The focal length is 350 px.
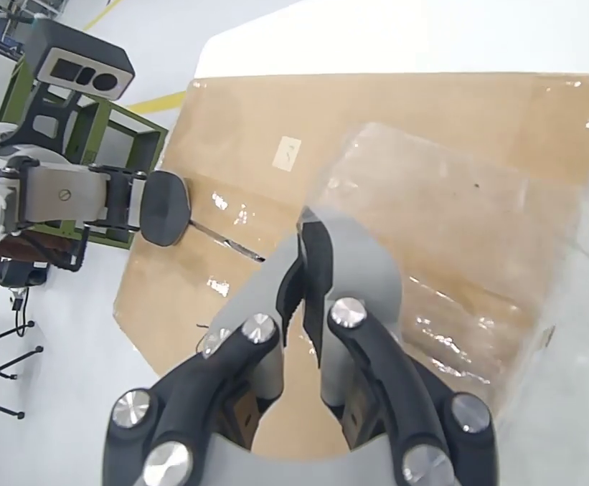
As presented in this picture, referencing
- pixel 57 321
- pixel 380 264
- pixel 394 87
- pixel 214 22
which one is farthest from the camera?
pixel 57 321

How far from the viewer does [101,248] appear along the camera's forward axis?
2.284m

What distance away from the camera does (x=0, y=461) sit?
2.714 meters

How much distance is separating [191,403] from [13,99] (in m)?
1.848

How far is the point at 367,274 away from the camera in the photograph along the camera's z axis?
96 millimetres

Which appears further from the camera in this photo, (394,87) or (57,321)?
(57,321)

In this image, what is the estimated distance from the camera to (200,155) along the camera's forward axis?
28.0cm

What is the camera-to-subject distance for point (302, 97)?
21.6 cm

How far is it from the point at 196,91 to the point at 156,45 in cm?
287.3

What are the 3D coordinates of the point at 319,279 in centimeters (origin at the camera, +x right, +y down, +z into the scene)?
(0.6, 1.1, 10.1)

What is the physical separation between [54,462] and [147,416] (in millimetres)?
2778

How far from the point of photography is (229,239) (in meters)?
0.239

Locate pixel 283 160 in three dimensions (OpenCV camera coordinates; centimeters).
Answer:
(-1.0, -5.3, 21.8)

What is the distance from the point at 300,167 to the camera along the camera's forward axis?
207 millimetres

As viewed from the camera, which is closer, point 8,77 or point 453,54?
point 453,54

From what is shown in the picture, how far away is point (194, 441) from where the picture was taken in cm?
6.2

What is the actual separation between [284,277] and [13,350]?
154.91 inches

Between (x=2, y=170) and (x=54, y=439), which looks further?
(x=54, y=439)

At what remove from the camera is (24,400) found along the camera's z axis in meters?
2.613

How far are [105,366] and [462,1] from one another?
220.5cm

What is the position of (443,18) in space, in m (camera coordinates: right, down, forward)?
(0.155, -0.237, 0.336)

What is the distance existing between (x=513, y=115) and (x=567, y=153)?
0.026 meters

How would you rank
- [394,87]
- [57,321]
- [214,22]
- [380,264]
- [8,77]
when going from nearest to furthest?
1. [380,264]
2. [394,87]
3. [8,77]
4. [214,22]
5. [57,321]
